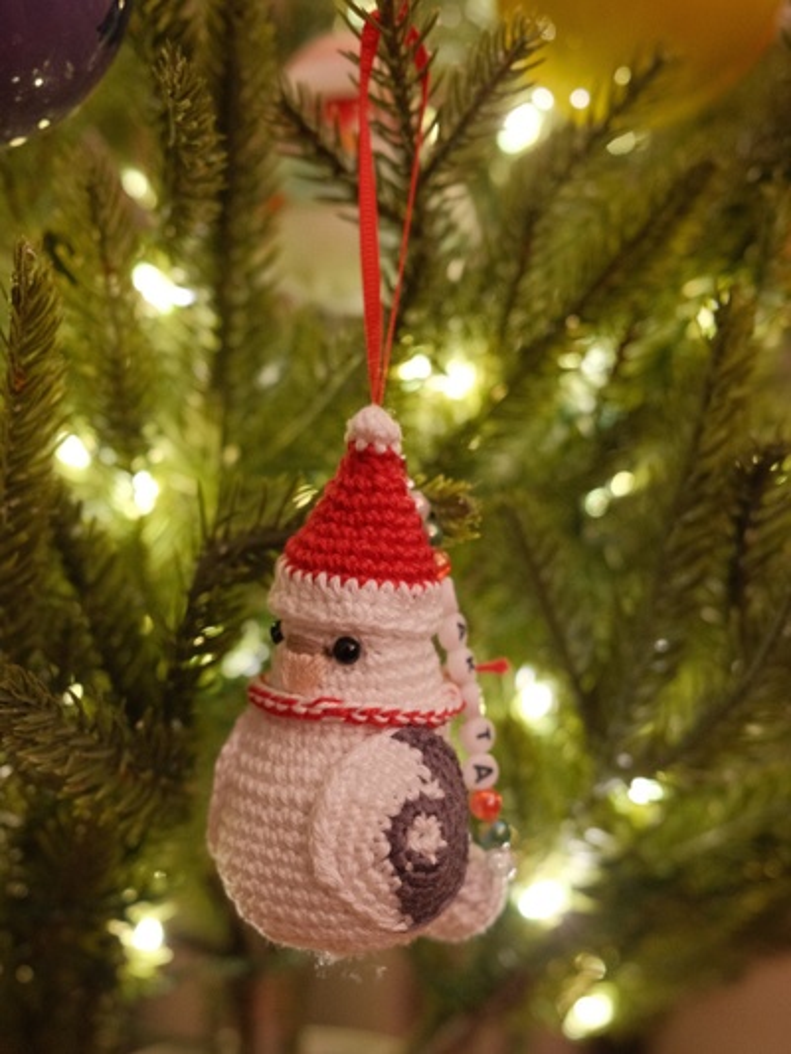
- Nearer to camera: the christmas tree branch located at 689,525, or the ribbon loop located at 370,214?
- The ribbon loop
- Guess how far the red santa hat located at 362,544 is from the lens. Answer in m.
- 0.295 m
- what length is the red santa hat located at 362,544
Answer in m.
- 0.037 m
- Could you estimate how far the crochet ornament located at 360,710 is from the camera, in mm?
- 293 mm
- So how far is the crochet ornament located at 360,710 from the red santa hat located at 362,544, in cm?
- 2.8 cm
